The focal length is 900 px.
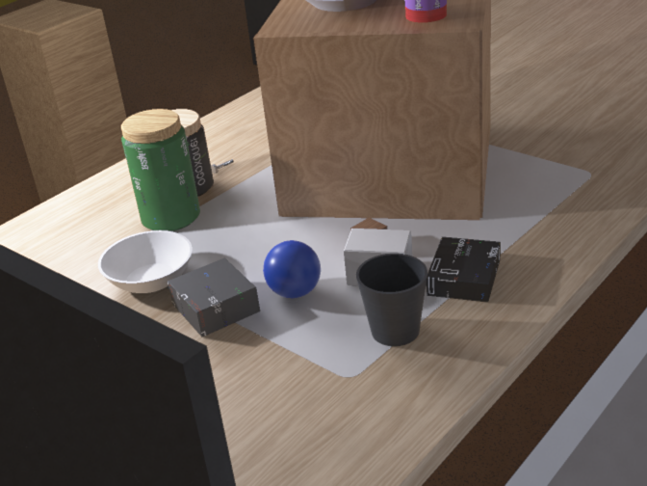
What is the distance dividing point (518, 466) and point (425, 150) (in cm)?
85.2

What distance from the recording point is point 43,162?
257.7 centimetres

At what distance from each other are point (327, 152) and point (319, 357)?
0.31 m

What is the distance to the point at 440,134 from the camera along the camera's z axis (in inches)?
44.96

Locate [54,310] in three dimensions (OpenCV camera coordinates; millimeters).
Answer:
(-183, 45, 611)

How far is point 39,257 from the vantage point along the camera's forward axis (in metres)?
1.23

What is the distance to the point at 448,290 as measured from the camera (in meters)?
1.05

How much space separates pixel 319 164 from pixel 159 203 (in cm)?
22.3

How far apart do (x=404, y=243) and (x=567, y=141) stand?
0.43m

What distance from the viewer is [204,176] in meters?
1.32

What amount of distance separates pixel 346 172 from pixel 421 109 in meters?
0.14

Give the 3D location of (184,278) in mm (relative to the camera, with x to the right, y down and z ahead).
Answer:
(-167, 42, 1083)

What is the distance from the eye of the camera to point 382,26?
3.642 feet

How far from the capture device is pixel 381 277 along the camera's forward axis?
3.328 ft

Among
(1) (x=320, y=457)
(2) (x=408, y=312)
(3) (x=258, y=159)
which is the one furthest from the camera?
(3) (x=258, y=159)

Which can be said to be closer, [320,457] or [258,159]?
[320,457]

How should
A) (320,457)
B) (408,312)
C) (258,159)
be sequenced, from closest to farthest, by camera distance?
(320,457) < (408,312) < (258,159)

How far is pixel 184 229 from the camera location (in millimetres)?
1253

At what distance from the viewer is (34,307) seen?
63.1cm

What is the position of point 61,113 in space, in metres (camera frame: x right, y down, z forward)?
(-0.697, -0.344, 2.394)

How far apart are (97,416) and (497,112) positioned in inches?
39.15

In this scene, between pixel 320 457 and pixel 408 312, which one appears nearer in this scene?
pixel 320 457
